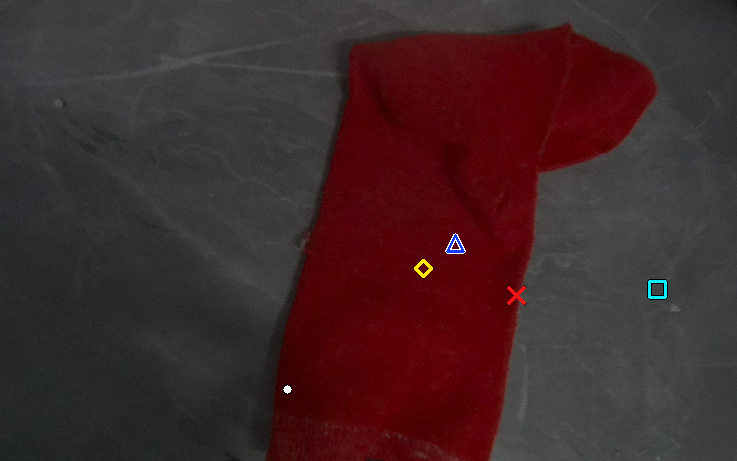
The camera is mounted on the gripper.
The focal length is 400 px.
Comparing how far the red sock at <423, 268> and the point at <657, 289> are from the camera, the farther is the point at <657, 289>.
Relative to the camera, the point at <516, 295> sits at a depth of 15.6 cm.
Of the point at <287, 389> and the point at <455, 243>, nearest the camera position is the point at <287, 389>.
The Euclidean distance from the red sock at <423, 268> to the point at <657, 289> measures 12.0 cm.
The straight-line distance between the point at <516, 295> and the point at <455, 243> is 3.0 cm.
